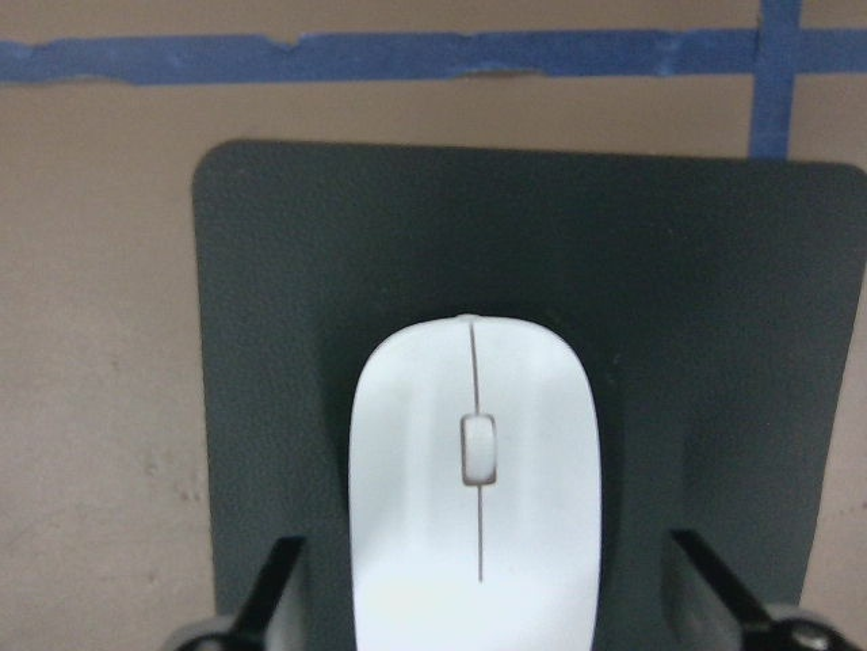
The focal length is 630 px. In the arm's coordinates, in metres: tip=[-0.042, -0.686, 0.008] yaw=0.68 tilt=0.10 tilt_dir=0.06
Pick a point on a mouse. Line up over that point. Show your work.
Mouse: pixel (476, 468)
Where the gripper would land: (482, 552)
Error right in the picture ≈ -0.003 m
Error up in the picture ≈ 0.028 m
Picture right, in the arm's axes = (cos(yaw), sin(yaw)) = (cos(0.68), sin(0.68)) = (0.778, 0.629)
Picture up, in the arm's axes = (-sin(yaw), cos(yaw)) = (-0.629, 0.778)
Move = error right · picture right + error up · picture up = -0.003 · (0.778, 0.629) + 0.028 · (-0.629, 0.778) = (-0.020, 0.020) m
New position = tip + move = (-0.042, -0.686) + (-0.020, 0.020) = (-0.062, -0.666) m
Distance to move = √((-0.020)² + 0.020²) = 0.028 m
Lined up to begin with (within 0.02 m)? 0.028 ≥ 0.02, so no
